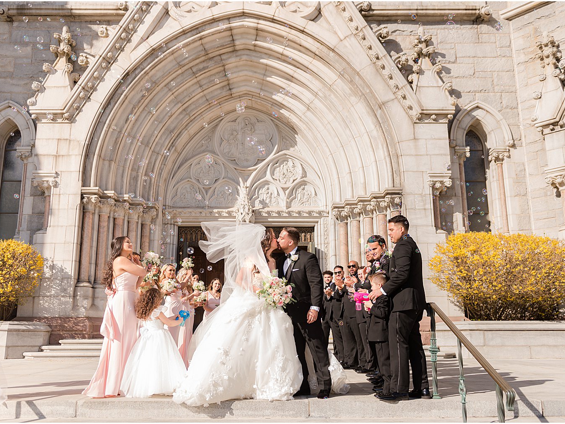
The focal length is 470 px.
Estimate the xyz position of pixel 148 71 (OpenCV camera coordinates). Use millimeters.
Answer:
(-3332, -3486, 11722)

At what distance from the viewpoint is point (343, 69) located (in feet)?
38.9

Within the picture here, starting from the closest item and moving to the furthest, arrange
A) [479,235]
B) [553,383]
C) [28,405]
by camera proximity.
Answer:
1. [28,405]
2. [553,383]
3. [479,235]

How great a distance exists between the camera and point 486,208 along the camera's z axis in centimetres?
1260

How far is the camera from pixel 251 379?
5.13m

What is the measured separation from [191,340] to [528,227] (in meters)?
9.59

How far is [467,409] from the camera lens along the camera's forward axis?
4927 millimetres

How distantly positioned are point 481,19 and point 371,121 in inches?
180

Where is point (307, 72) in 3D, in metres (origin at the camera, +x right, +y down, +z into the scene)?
(0.65, -3.66, 12.44)

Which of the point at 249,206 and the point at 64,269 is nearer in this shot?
the point at 64,269

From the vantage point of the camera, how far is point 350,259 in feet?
39.5

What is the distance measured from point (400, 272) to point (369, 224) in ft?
21.3

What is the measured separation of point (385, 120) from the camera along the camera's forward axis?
1168 cm

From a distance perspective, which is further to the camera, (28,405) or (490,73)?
(490,73)

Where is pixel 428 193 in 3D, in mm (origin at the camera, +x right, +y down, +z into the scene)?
(3459, -446, 11256)

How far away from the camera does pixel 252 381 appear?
5142 mm

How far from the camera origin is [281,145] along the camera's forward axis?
13.7 meters

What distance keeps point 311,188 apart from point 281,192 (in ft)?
2.82

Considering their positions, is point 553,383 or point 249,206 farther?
point 249,206

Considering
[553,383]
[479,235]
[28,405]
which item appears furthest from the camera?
[479,235]

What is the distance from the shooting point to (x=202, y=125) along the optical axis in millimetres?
13349

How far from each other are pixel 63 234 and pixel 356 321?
6980 mm

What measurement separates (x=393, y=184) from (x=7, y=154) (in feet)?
33.7
